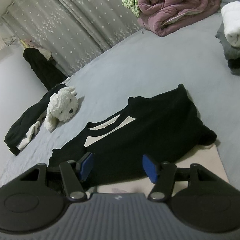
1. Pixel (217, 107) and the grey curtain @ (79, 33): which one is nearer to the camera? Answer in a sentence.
Pixel (217, 107) is closest.
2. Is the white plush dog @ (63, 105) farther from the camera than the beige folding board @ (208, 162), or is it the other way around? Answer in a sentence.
The white plush dog, it's more distant.
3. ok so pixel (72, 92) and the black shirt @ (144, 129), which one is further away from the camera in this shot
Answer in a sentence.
Pixel (72, 92) is further.
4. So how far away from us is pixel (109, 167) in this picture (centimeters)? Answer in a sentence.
It's 21.8 cm away.
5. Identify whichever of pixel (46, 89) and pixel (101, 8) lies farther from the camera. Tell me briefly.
Pixel (46, 89), by depth.
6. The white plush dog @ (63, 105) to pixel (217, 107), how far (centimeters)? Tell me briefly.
Around 50.2 cm.
